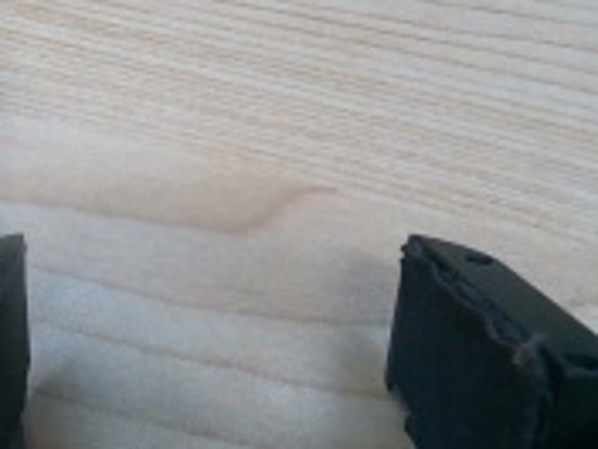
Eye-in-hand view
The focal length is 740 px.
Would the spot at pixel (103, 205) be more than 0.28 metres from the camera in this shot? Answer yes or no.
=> No
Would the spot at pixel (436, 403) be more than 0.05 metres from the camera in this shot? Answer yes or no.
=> Yes
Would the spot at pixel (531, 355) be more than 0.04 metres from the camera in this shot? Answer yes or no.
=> Yes
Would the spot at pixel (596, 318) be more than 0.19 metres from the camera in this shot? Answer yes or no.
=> No
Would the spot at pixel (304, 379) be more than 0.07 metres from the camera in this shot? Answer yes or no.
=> Yes
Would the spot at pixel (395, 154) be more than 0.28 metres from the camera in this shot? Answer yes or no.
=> No
